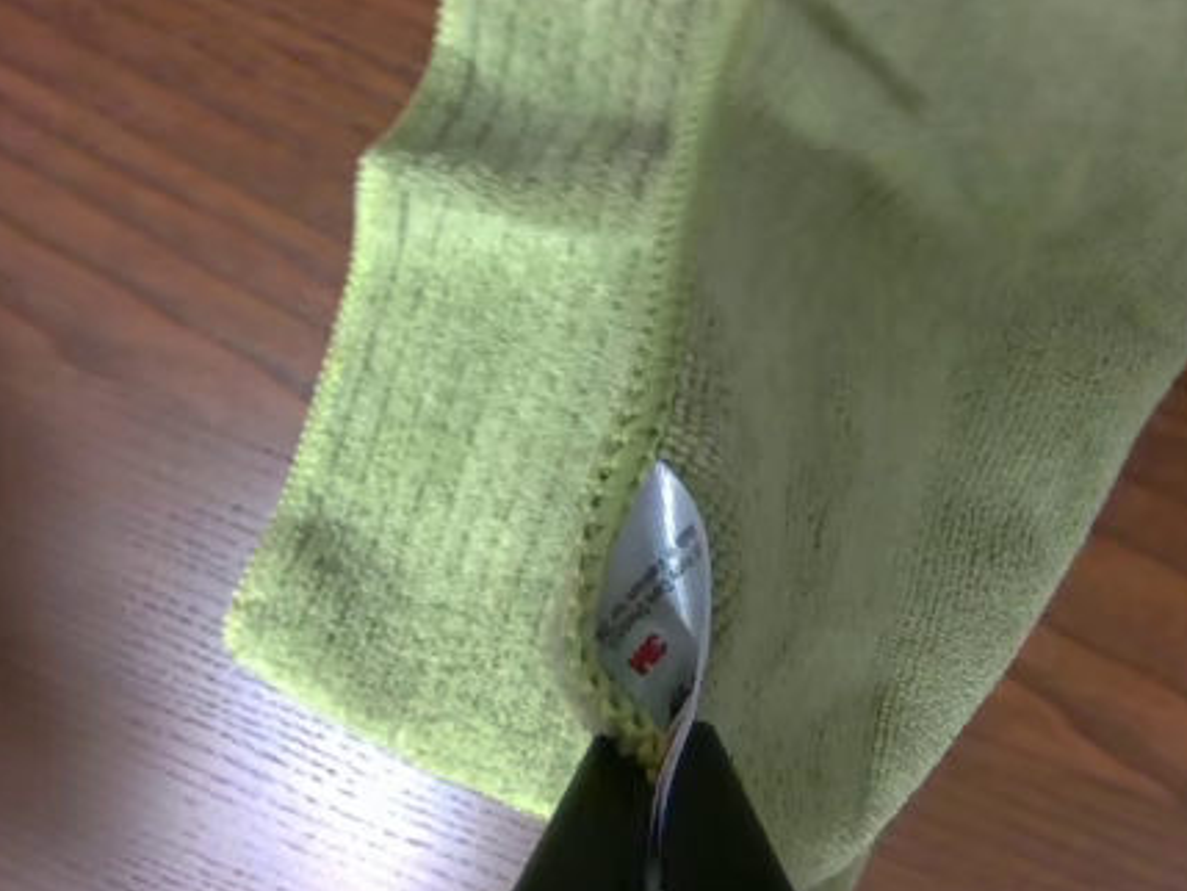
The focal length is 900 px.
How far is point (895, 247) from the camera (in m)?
0.19
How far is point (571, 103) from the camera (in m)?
0.20
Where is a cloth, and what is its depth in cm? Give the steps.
Pixel: (803, 225)
Opposite edges: (390, 134), (1114, 474)
Size in the image = sqrt((1114 - 390)**2 + (474 - 134)**2) = 800 px
True size ~ 17.7 cm
Distance = focal length * true size / size in the image = 900 * 17.7 / 800 = 19.9 cm
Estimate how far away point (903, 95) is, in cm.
18.9
